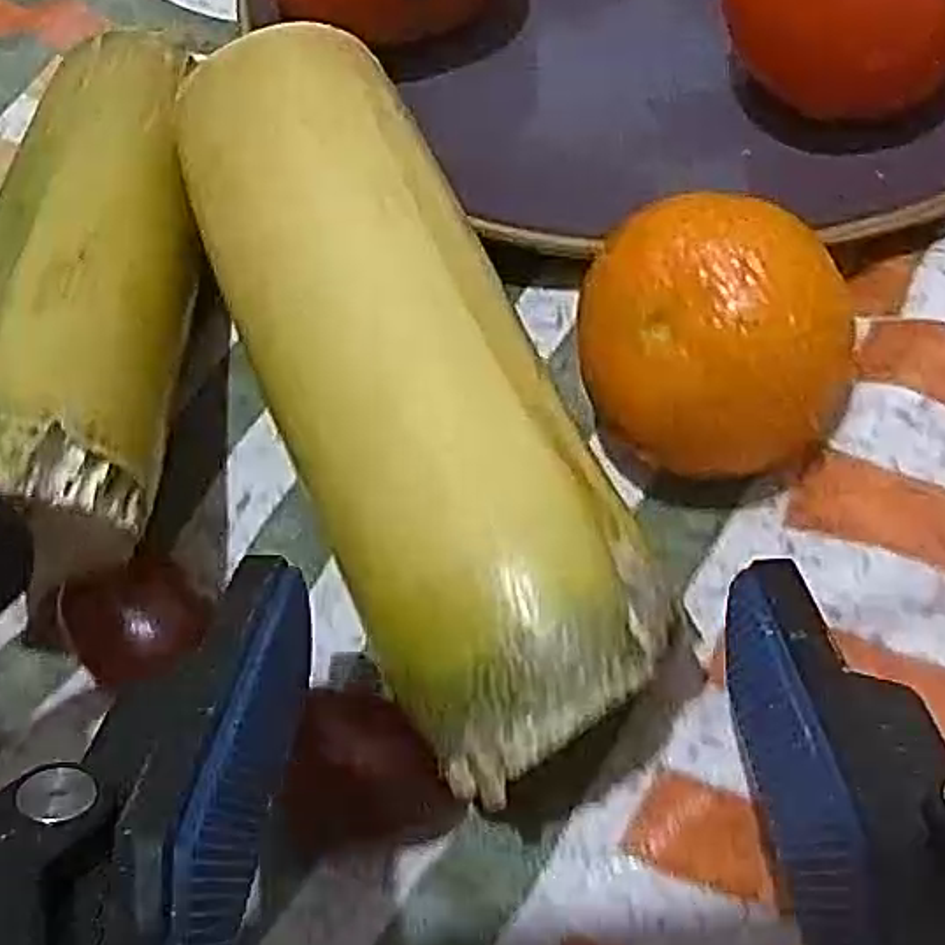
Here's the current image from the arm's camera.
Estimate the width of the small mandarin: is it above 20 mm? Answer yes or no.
Yes

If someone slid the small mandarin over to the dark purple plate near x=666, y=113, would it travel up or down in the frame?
Up

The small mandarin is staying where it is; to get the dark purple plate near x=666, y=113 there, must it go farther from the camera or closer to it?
Closer

